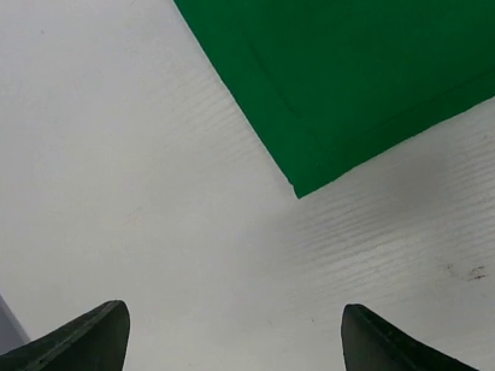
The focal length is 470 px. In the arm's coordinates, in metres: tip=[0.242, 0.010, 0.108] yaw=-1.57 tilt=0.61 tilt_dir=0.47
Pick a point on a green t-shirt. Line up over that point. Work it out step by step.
Green t-shirt: at (413, 45)
Going straight down, the gripper lands at: (299, 229)
Gap right in the picture: about 0.045 m
Gap up in the picture: about 0.083 m
Picture right, in the arm's axes = (cos(yaw), sin(yaw)) = (cos(-1.57), sin(-1.57)) = (0.001, -1.000)
Picture up, in the arm's axes = (-sin(yaw), cos(yaw)) = (1.000, 0.001)
Move = gap right * picture right + gap up * picture up = 0.045 * (0.001, -1.000) + 0.083 * (1.000, 0.001) = (0.083, -0.045) m
Target = tip + move = (0.242, 0.010) + (0.083, -0.045) = (0.325, -0.035) m
Distance to move = sqrt(0.083^2 + (-0.045)^2) = 0.094 m
Lined up before the move (within 0.02 m)? 0.094 >= 0.02, so no
